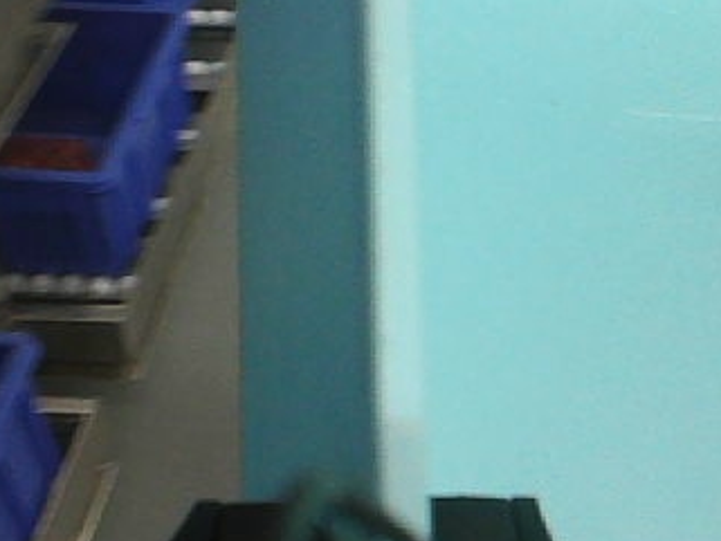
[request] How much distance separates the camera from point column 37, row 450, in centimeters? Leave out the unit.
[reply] 102.5
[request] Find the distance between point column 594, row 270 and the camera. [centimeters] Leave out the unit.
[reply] 23.3
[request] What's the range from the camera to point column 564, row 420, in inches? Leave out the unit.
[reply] 8.5
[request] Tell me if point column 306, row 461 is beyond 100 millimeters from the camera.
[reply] Yes
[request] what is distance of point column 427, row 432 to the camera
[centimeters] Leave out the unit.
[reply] 22.6
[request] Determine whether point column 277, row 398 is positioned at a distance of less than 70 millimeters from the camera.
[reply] No
